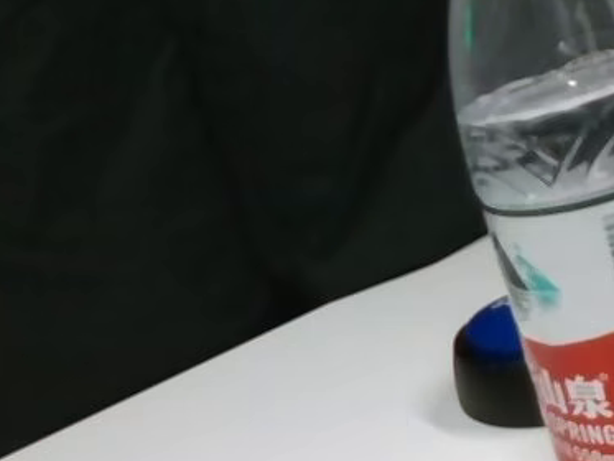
Prompt: Is the spot at pixel x=20, y=191 in excess of 10 inches from the lens? Yes or no?
Response: Yes

Prompt: What's the additional depth of the spot at pixel x=413, y=389 compared with the spot at pixel x=583, y=290 (inches)?
Response: 8.8

Prompt: What depth would a depth sensor at the camera report for the spot at pixel x=527, y=395 (inches)?
Response: 15.7

Prompt: From the camera, how far is the spot at pixel x=570, y=107 (inches)?
Response: 9.5

Prompt: Does the spot at pixel x=511, y=125 lie beyond 7 inches of the camera? Yes or no?
Response: Yes

Prompt: Find the distance between the spot at pixel x=20, y=191 and the spot at pixel x=583, y=290. Measure in inches.
Response: 14.8

Prompt: what is distance between the spot at pixel x=511, y=125 and the spot at pixel x=382, y=336
Measure in inches.
Response: 12.7

